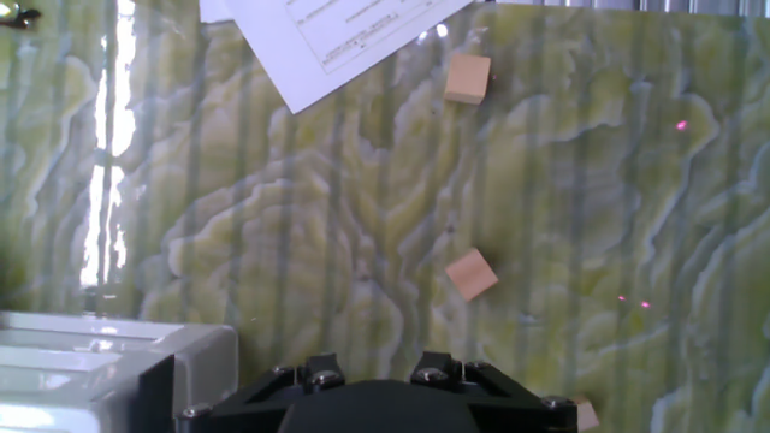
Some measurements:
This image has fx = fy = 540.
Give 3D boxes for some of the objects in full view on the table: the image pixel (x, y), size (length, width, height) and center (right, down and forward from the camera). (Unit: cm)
- wooden cube: [468, 75]; [3.4, 3.0, 3.0]; [6.4, -10.6, 42.7] cm

